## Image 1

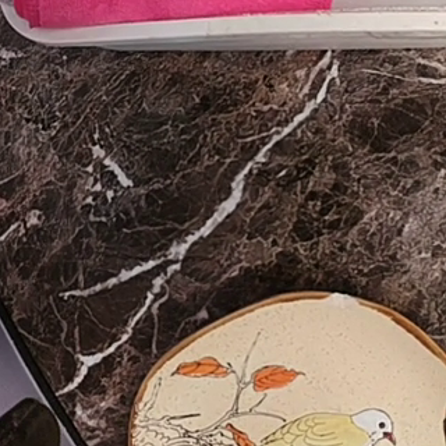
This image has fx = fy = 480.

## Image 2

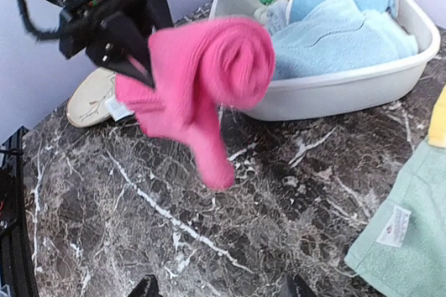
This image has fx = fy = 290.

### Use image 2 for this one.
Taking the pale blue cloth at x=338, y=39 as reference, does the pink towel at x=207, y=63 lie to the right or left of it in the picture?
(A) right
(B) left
(B)

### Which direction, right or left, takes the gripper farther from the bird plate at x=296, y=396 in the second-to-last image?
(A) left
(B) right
(A)

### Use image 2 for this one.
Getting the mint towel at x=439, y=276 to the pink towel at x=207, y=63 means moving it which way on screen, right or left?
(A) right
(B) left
(B)

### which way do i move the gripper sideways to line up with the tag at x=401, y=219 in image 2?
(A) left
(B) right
(B)

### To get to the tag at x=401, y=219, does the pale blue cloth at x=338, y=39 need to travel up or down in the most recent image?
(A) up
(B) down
(B)

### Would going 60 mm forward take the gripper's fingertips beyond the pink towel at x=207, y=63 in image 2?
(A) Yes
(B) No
(B)

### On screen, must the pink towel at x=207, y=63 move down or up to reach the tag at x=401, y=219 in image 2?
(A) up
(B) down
(B)

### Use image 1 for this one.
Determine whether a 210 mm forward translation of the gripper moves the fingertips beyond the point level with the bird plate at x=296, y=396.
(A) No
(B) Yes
(B)

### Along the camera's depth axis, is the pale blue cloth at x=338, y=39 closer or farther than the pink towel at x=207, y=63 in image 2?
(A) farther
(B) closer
(A)

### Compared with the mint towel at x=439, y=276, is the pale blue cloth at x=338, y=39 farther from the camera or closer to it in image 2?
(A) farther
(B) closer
(A)

